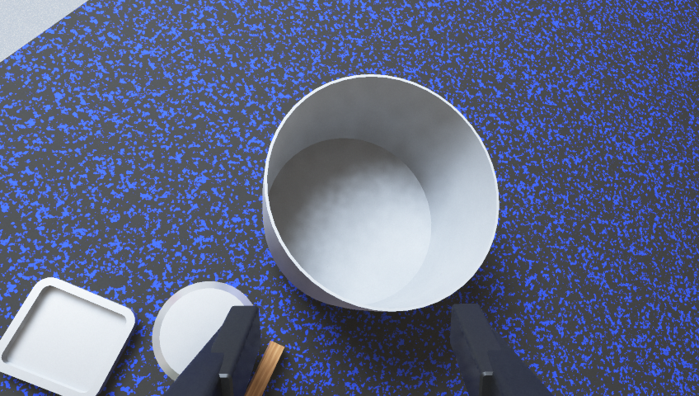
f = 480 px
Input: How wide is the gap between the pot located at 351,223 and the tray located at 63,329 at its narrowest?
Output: 10.7 cm
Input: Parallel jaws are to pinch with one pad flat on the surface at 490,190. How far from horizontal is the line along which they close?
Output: 2 degrees
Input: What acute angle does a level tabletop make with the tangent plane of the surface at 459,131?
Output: 88 degrees
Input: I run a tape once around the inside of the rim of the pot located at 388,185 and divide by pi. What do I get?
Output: 16.0 cm
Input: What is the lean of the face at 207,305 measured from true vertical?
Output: 90 degrees
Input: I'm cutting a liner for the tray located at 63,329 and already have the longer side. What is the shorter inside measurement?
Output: 5.5 cm
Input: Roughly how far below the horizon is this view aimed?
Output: 69 degrees
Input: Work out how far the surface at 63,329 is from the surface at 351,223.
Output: 22.7 cm
